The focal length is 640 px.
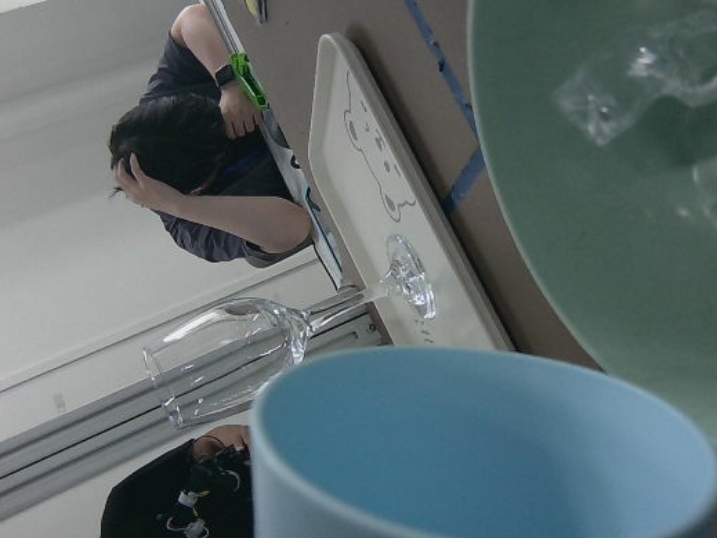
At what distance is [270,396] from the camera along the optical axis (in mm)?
144

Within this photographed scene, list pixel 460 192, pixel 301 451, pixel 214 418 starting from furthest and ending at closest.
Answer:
pixel 214 418, pixel 460 192, pixel 301 451

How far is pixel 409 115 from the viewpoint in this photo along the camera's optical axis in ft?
1.237

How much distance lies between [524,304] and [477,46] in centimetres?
19.0

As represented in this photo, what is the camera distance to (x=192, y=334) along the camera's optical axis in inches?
17.05

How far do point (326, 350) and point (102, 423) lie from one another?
217mm

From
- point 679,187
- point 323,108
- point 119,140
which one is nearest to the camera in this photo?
point 679,187

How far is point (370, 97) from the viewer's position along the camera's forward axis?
39.4cm

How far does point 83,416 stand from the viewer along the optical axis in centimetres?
60.6

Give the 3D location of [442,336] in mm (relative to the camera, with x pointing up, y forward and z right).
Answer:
(-51, 477, 63)

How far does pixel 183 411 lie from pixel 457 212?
229mm

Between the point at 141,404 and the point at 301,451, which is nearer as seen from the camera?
the point at 301,451

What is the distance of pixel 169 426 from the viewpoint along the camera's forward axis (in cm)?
61.7

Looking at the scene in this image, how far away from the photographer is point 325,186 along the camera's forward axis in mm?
607

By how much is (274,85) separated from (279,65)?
6.0 cm

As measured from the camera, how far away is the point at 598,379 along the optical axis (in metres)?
0.149

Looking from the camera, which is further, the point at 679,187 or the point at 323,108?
the point at 323,108

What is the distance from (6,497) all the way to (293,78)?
45.4 cm

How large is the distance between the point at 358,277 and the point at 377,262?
0.083 m

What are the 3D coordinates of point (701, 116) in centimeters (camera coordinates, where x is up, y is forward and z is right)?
(4.1, 16.8, 9.2)

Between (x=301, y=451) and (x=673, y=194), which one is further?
(x=673, y=194)

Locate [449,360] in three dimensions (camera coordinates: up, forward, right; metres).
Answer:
(-0.024, 0.165, 0.024)

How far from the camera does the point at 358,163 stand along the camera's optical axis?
1.642 ft
